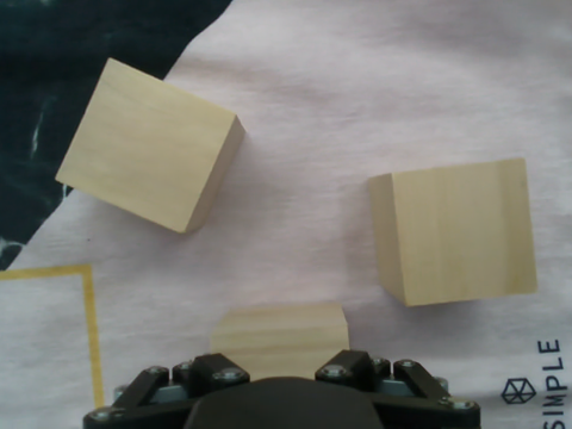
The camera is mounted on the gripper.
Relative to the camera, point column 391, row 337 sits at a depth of 296 millimetres.
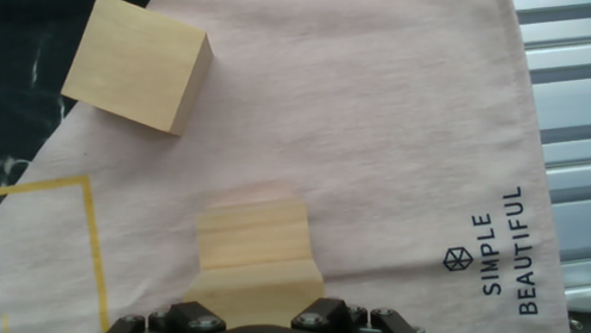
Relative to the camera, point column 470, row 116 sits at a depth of 354 millimetres.
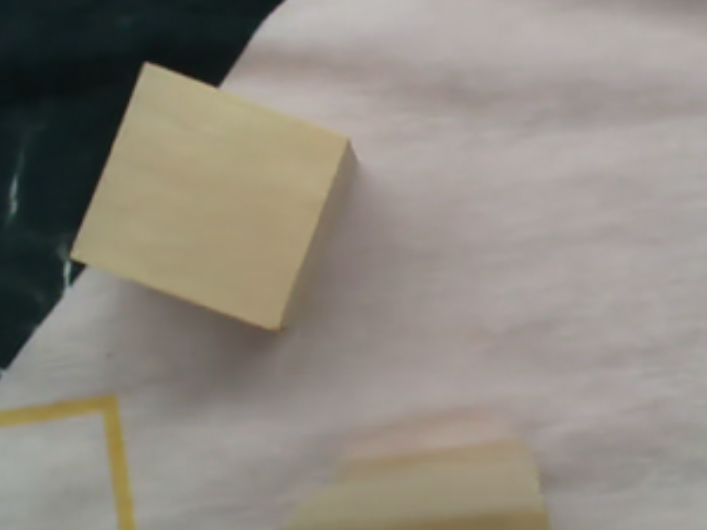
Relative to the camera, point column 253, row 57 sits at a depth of 355 millimetres.
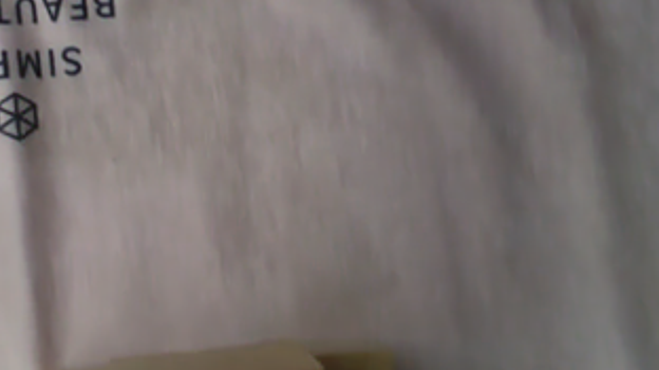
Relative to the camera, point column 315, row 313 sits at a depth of 369 millimetres.
